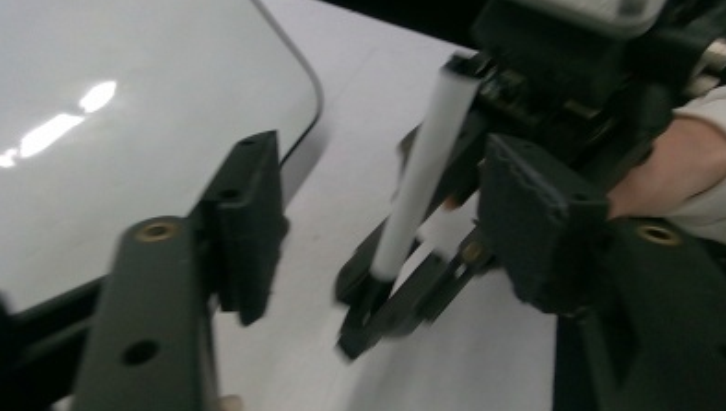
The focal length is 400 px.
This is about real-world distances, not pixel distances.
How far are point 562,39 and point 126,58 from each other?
190 millimetres

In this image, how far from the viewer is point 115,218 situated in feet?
0.560

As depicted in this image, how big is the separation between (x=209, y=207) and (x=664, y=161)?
185mm

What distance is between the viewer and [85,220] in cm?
16.3

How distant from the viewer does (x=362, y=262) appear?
15.9cm

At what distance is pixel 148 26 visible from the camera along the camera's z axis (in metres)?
0.202

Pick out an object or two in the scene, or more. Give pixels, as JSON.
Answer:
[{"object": "marker", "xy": [422, 176]}]

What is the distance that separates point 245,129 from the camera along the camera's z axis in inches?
9.09

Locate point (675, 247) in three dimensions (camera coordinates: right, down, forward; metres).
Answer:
(0.054, 0.007, 0.070)

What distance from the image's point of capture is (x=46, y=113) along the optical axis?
161 millimetres

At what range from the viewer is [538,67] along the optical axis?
0.126 metres

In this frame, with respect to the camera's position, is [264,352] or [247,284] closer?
[247,284]

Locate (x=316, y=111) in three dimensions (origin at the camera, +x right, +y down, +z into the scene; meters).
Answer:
(-0.033, -0.066, 0.278)

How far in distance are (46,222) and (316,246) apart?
13.6cm

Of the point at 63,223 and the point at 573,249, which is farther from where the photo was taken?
the point at 63,223

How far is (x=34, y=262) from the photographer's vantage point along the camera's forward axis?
14.7 centimetres

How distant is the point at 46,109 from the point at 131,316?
0.503 feet

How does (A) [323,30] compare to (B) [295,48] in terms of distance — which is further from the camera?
(A) [323,30]
